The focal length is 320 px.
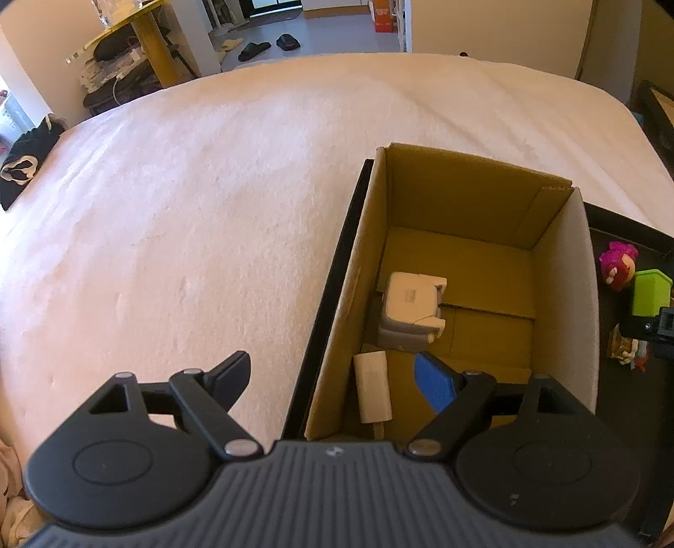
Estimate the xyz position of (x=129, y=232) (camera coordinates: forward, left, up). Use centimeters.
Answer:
(36.6, 28.6, 6.8)

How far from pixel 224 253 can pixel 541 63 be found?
1.774m

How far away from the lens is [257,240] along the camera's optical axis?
31.4 cm

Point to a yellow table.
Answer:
[143,42]

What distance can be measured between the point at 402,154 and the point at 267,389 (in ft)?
0.691

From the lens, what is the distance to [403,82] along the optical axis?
0.437 m

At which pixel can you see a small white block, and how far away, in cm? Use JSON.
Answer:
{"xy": [373, 386], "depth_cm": 19.3}

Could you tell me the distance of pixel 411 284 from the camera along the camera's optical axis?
215 mm

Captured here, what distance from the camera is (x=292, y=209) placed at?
1.071ft

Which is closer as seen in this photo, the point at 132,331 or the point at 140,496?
the point at 140,496

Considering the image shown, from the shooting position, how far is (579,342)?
147 mm

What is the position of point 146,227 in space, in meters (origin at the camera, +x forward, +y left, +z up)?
(0.362, 0.251, 0.072)

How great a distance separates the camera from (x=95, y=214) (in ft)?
1.346

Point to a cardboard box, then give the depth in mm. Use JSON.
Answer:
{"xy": [565, 295], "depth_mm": 177}

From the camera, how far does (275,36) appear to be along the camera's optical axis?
1818mm

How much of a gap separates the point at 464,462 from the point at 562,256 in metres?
0.206

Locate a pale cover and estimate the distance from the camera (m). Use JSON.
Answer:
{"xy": [189, 219], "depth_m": 0.351}

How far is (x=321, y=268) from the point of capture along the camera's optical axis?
0.286 m

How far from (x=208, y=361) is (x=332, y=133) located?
318 mm

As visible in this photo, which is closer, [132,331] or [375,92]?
[132,331]

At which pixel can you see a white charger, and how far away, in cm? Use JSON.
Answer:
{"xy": [410, 299], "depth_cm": 20.8}

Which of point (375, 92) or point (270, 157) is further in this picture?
point (375, 92)
